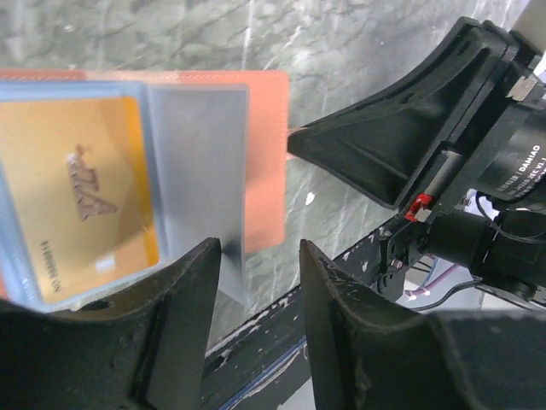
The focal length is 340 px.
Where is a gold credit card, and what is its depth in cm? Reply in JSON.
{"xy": [72, 160], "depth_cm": 13.8}
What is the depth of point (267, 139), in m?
0.187
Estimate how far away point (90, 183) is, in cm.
14.5
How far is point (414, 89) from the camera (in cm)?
17.6
